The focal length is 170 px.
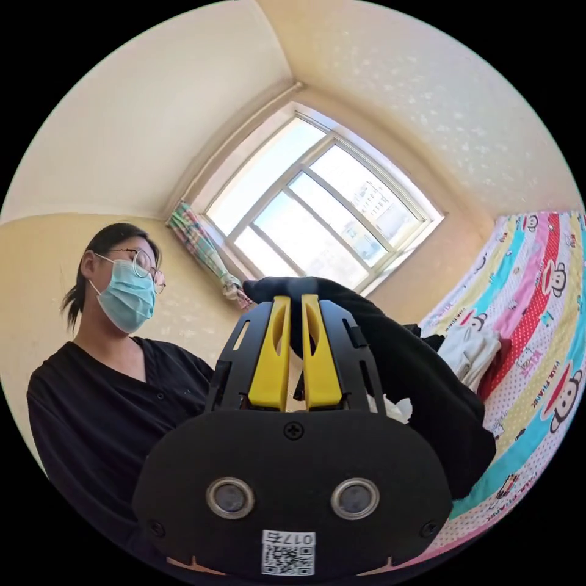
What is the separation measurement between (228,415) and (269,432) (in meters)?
0.015

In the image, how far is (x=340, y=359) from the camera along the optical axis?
2.91 inches

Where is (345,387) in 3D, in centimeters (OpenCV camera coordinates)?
(2.1, 3.6, 6.2)

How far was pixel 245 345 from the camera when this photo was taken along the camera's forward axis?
80 mm

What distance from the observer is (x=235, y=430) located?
43 millimetres

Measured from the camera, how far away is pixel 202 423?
0.143ft

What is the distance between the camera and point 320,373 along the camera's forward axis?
0.068m

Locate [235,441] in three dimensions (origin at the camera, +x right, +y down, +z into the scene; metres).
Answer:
(-0.019, 0.044, 0.040)

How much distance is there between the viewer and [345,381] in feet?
0.211

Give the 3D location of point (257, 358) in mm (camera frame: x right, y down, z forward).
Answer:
(-17, 27, 75)

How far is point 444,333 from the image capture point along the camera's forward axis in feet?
2.295

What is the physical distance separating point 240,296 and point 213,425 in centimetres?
156.1

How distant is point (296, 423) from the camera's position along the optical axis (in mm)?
46

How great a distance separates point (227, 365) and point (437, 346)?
0.940 metres

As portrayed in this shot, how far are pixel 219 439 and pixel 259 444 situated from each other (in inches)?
0.52

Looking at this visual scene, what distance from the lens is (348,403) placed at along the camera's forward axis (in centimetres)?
5.7

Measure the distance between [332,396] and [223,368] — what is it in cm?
4.9
